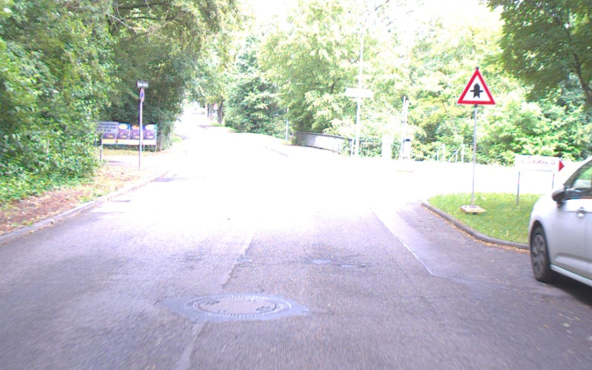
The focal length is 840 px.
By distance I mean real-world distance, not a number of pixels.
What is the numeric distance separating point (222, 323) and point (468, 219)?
31.2ft

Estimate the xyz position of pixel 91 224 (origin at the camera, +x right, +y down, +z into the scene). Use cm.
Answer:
(-335, 61, 1400)

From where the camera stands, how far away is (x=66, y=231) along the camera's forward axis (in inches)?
513

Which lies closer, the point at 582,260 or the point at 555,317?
the point at 555,317

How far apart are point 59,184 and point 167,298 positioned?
13.2 meters

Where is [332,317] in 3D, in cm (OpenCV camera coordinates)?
(31, 106, 708)

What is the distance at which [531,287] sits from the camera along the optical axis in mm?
8735

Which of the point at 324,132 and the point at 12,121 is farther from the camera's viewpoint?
the point at 324,132

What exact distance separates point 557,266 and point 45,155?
12.8 meters

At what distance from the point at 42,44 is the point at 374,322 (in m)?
14.0

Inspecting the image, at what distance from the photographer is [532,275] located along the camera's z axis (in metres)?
9.47

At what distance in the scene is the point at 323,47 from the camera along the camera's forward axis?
55690 millimetres

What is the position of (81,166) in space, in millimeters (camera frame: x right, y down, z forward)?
(-5573, -471, 22171)

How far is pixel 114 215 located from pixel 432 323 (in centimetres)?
960

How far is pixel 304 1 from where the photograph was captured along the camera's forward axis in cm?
5814

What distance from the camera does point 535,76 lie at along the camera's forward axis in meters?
21.8

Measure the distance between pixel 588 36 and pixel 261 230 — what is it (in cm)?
1058

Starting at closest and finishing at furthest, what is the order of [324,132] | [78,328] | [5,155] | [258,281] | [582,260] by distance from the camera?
[78,328] → [582,260] → [258,281] → [5,155] → [324,132]

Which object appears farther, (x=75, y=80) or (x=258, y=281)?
(x=75, y=80)

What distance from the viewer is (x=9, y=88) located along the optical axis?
15.3 metres

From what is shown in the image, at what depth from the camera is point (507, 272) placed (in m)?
9.71

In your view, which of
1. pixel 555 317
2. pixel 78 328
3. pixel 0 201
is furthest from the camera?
pixel 0 201

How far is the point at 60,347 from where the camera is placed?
6.16 m
